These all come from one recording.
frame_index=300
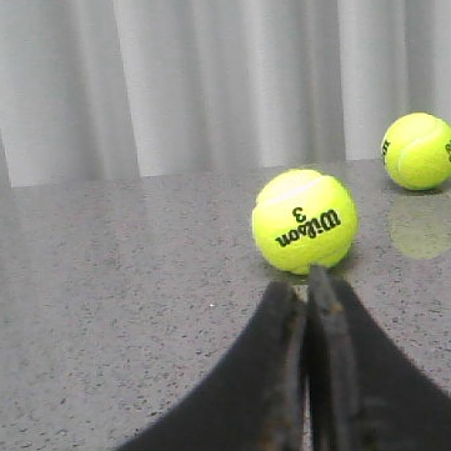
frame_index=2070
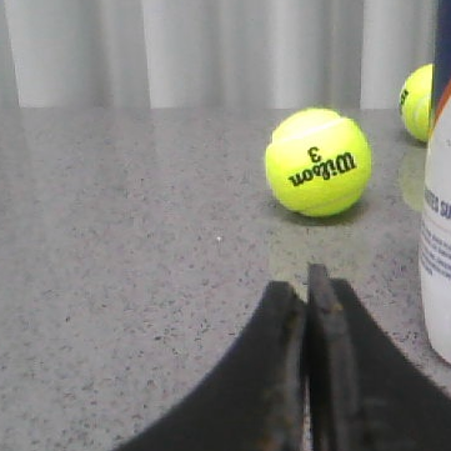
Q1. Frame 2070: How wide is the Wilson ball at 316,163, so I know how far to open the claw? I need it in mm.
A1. Around 66 millimeters

